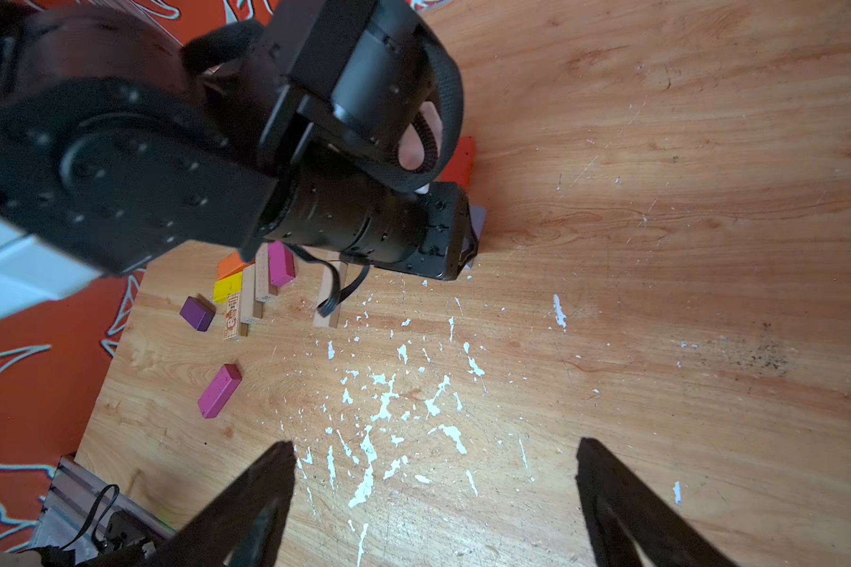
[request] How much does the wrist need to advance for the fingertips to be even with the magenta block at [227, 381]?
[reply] 24.6 cm.
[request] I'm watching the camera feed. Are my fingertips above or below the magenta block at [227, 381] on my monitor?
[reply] Below.
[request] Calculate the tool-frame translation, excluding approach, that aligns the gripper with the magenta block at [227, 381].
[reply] Left: 27.3 cm, then down: 20.8 cm.
